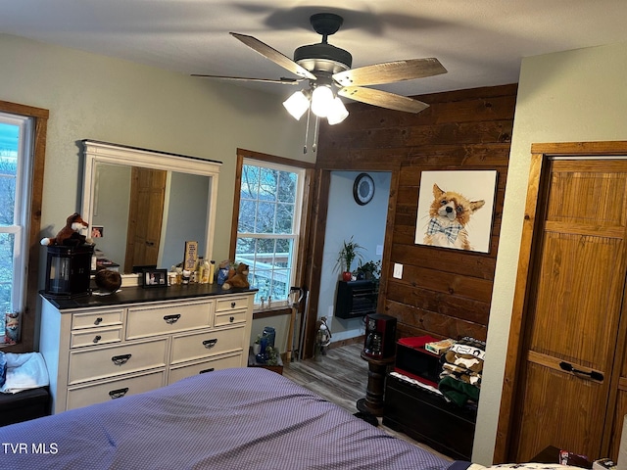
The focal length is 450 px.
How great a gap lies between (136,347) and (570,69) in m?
3.09

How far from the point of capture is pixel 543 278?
2551mm

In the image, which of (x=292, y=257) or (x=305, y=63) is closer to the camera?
(x=305, y=63)

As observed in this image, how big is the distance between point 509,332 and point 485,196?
43.1 inches

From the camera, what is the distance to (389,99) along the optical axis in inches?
87.5

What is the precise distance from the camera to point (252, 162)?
13.6ft

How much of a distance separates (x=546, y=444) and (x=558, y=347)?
0.55m

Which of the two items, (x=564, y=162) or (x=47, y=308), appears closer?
(x=564, y=162)

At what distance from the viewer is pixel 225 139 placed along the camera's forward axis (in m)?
3.88

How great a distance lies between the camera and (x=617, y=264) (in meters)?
2.29

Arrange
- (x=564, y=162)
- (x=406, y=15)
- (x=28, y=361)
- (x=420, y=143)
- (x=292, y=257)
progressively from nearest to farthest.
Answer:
(x=406, y=15)
(x=564, y=162)
(x=28, y=361)
(x=420, y=143)
(x=292, y=257)

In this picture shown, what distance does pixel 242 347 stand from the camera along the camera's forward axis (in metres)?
3.68

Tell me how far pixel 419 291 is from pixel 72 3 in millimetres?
2989

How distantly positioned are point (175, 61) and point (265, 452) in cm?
266

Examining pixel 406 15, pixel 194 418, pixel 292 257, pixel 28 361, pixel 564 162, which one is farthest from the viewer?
pixel 292 257

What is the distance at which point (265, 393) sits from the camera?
2.04 metres

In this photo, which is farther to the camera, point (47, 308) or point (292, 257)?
point (292, 257)

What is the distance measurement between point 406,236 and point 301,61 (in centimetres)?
212

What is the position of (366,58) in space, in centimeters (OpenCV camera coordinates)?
(33, -108, 276)

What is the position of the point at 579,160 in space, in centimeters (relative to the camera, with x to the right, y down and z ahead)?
(142, -40, 241)

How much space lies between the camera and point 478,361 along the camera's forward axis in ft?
9.68

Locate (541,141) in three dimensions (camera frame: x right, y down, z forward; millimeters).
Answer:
(1272, -523, 2523)

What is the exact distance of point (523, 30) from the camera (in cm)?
218
